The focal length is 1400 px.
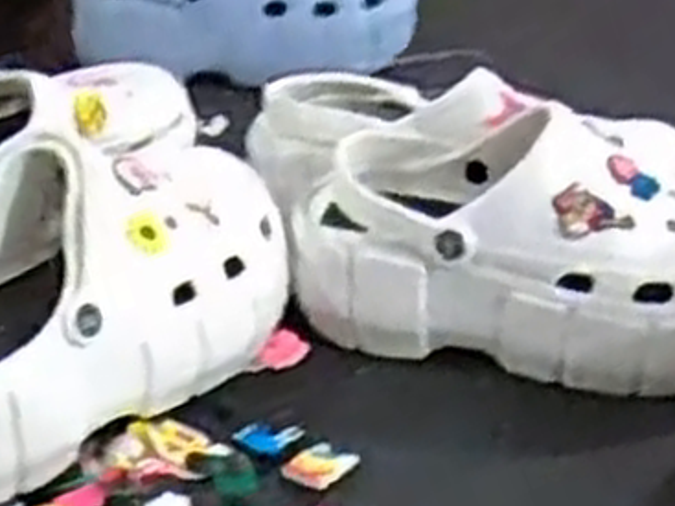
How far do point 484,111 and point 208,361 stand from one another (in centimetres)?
20.4

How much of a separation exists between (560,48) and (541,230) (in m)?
0.78

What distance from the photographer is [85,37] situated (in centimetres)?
101.5

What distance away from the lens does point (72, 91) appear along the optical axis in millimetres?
731

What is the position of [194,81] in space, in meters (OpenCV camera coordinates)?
(-0.103, -0.123, 1.009)

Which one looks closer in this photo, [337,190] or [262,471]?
[262,471]

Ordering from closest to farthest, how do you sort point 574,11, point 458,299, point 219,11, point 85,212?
point 85,212
point 458,299
point 219,11
point 574,11

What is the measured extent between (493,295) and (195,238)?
14.8 centimetres

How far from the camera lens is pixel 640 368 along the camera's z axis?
69.8 cm

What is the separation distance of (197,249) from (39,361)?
4.34 inches

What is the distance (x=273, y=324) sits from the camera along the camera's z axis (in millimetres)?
713

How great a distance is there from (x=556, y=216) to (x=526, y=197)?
0.64 inches

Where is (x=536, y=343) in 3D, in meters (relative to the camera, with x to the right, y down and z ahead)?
(0.097, 0.045, 0.701)

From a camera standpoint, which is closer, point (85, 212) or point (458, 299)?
point (85, 212)

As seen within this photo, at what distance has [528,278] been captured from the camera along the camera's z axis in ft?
2.25

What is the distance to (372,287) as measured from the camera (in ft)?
2.32

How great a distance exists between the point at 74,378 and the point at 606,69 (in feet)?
2.94

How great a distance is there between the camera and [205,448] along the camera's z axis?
655 mm

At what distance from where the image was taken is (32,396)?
59.4 cm

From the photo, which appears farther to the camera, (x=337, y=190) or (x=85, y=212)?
(x=337, y=190)

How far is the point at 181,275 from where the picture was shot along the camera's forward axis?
2.170 feet

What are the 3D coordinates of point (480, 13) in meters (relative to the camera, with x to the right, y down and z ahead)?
(0.144, -0.243, 1.466)

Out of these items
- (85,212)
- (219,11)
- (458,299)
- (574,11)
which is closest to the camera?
(85,212)
